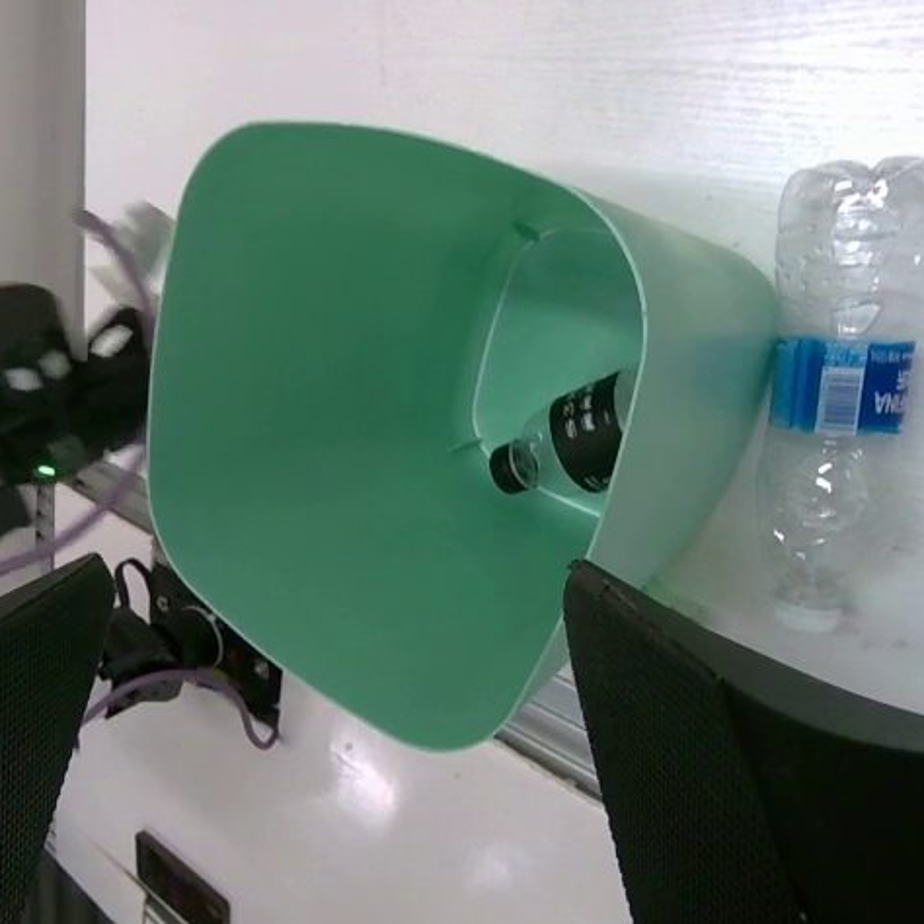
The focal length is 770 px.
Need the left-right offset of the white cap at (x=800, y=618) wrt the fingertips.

Right 23.6 cm.

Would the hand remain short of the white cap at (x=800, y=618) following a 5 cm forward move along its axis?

Yes.

